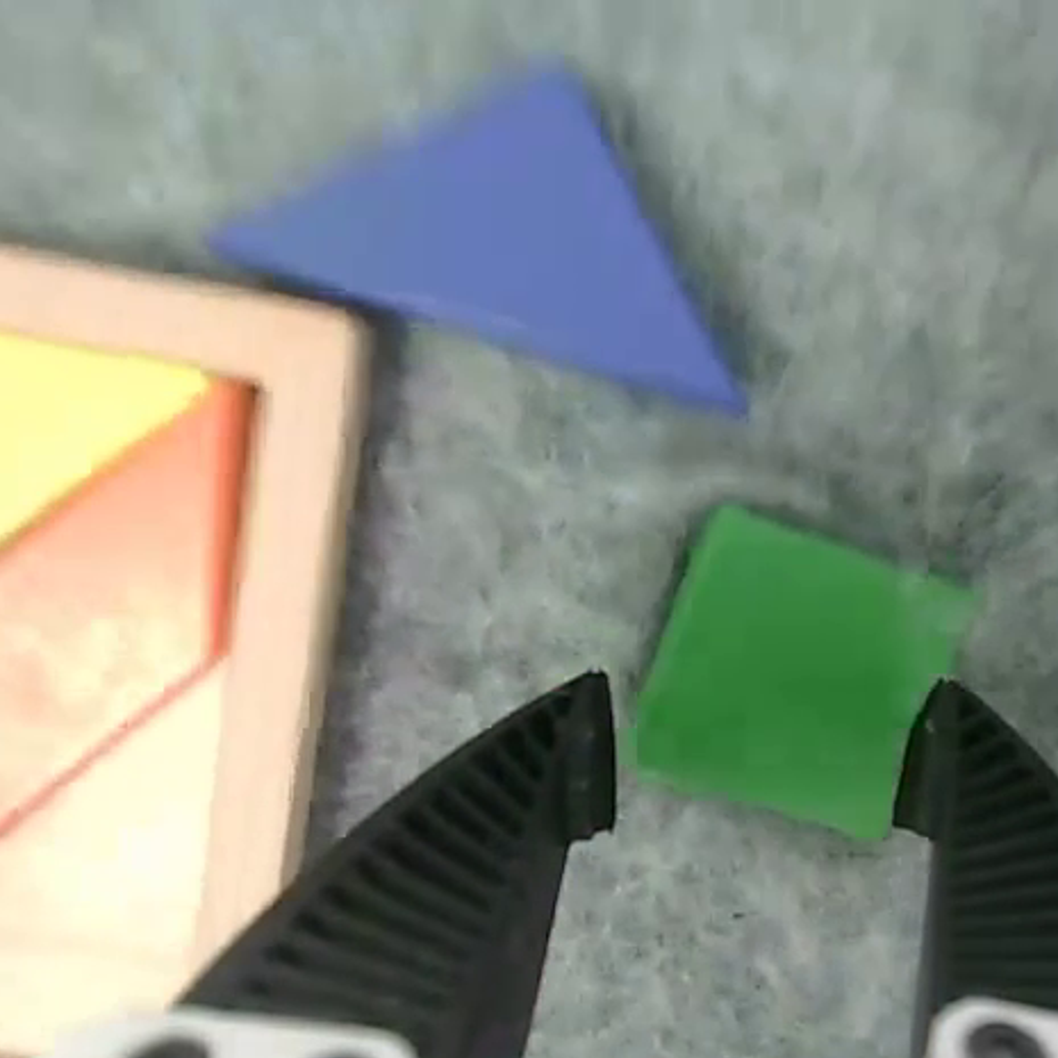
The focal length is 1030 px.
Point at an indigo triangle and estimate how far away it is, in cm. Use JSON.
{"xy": [501, 226], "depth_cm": 12.8}
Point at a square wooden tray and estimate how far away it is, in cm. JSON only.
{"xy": [290, 590], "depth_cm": 13.7}
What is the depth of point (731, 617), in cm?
13.7
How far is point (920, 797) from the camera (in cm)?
11.5
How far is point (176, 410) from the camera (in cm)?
13.1
